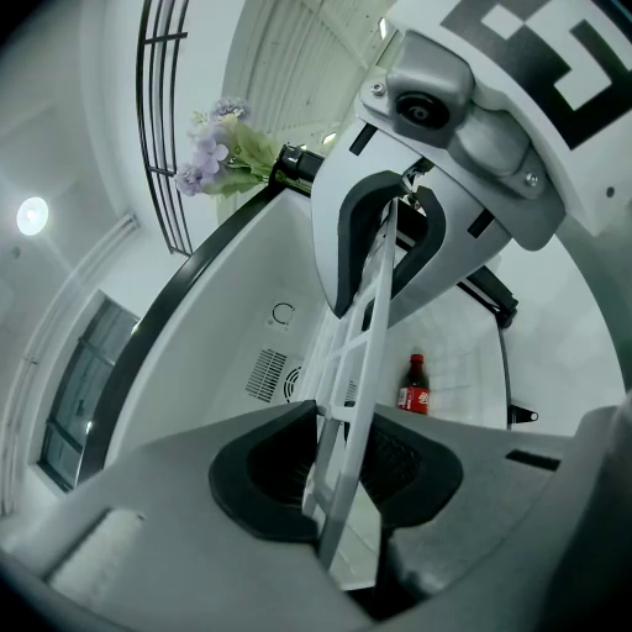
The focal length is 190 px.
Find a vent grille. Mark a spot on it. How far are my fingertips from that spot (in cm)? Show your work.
Where the fingertips would meet: at (347, 399), depth: about 11.0 cm
Vent grille: at (266, 374), depth: about 30.9 cm
Forward = object depth - fingertip depth = 30.9 - 11.0 = 19.9 cm
Right of the fingertips: about -12.9 cm
Down from the fingertips: about 5.4 cm
Straight-line distance = sqrt(forward^2 + right^2 + down^2) = sqrt(19.9^2 + (-12.9)^2 + 5.4^2) = 24.3 cm
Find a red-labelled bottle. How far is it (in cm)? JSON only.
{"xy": [414, 394], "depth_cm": 33.8}
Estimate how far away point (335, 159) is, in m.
0.08
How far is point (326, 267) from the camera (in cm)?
10.8
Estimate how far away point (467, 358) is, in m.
0.31
